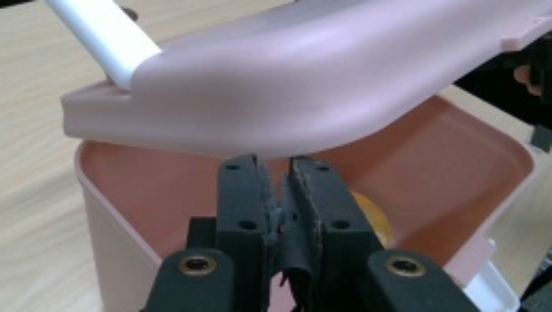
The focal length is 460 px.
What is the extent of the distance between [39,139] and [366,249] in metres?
0.377

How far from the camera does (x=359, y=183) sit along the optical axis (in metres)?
0.380

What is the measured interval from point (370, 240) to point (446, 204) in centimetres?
27.4

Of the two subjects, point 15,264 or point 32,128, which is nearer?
point 15,264

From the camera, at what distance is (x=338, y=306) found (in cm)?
8.0

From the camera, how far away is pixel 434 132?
320 millimetres

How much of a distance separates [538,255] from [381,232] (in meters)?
0.154

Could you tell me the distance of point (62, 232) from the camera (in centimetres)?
31.9

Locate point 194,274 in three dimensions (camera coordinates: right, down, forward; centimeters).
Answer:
(-1.2, 1.8, 6.8)

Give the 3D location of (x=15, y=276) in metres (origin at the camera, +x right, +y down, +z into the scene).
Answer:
(-0.172, 0.080, 0.286)

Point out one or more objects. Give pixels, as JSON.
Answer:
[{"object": "open box", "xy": [134, 226]}, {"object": "lid", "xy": [336, 54]}]

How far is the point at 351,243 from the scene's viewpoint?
0.258 feet

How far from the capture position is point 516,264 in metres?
0.387

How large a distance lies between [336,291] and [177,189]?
0.237 metres

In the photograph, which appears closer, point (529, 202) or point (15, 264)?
point (15, 264)

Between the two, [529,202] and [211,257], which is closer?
[211,257]

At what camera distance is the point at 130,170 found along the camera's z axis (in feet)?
0.849

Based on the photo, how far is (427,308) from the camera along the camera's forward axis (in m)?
0.063
